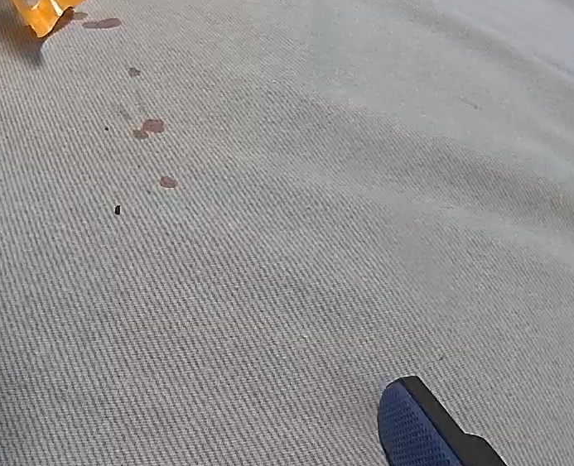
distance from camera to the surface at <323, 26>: 20 cm.
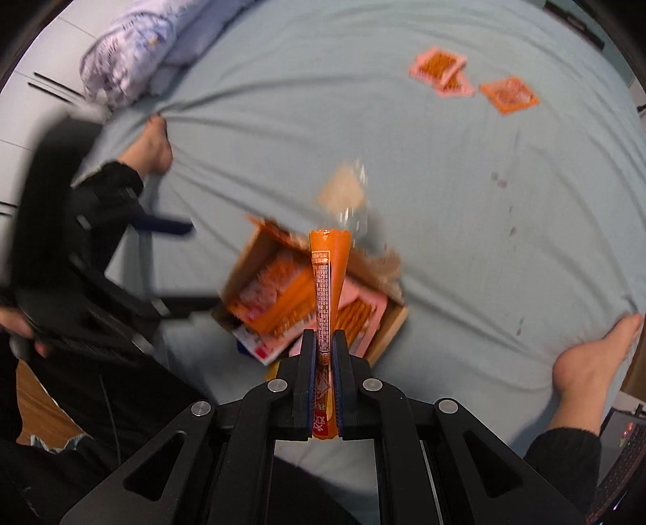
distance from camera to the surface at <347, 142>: 28 cm.
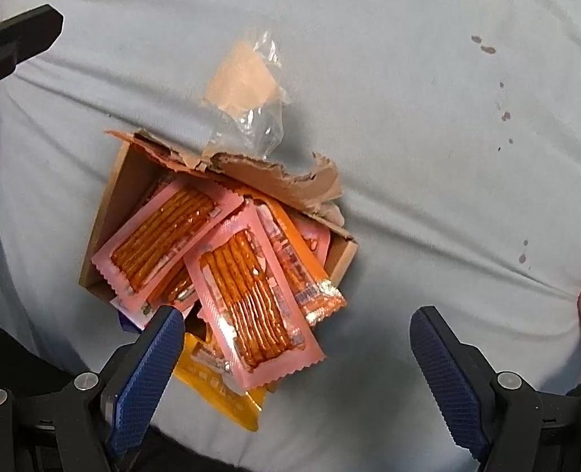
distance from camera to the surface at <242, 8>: 20 cm.
